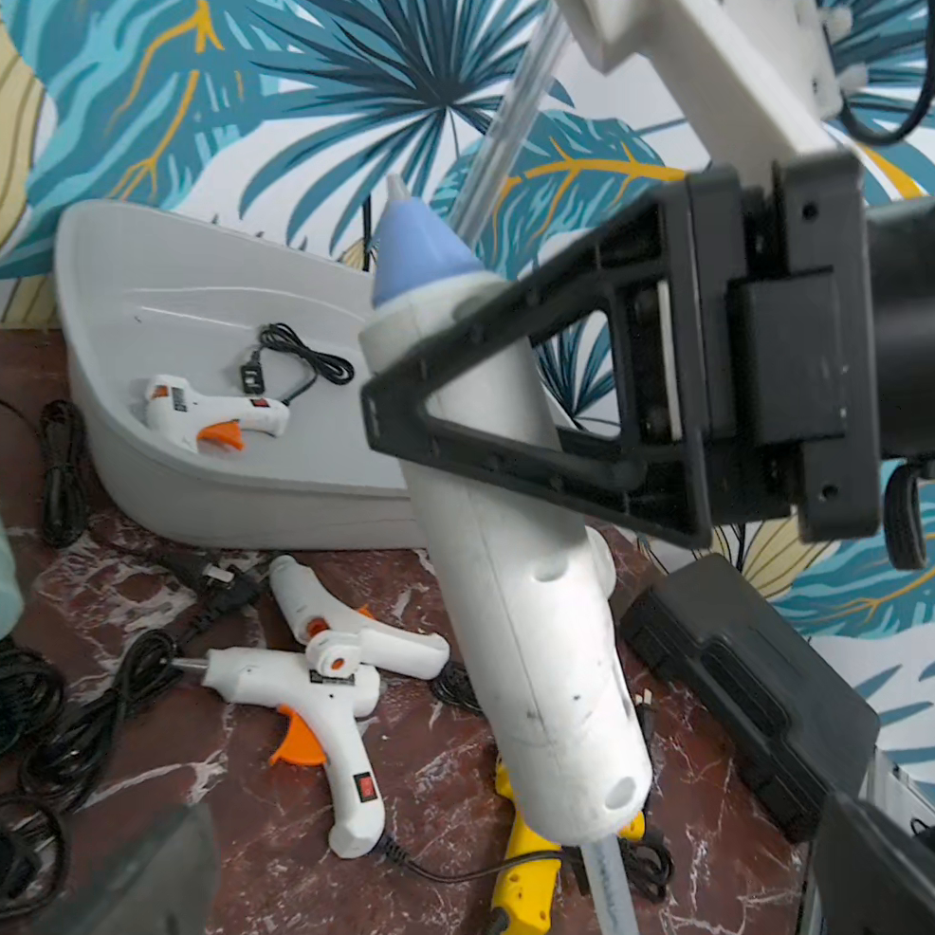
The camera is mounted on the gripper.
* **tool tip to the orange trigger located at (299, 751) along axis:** 192 mm
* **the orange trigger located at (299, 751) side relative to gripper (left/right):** left
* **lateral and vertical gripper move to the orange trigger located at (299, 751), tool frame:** 123 mm left, then 211 mm down
